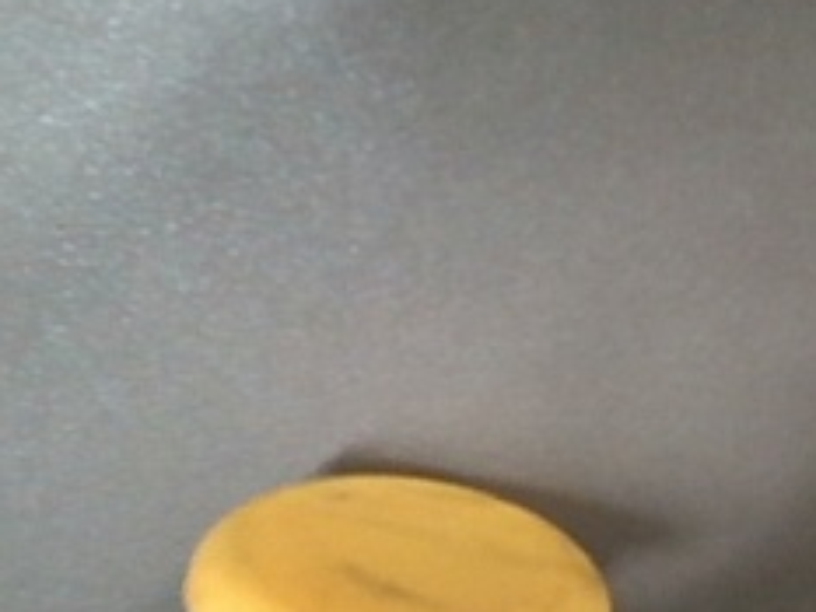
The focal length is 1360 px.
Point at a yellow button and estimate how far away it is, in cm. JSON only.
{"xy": [404, 606], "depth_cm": 12.2}
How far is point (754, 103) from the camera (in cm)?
12.8
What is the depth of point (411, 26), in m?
0.129
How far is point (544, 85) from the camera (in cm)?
13.0
